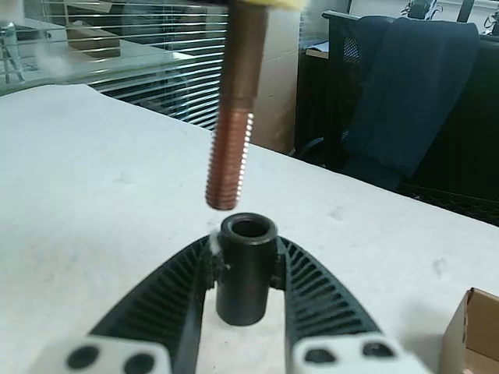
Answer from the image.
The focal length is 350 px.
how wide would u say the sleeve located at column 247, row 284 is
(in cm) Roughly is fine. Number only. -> 2
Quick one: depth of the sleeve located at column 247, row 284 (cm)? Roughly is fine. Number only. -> 12
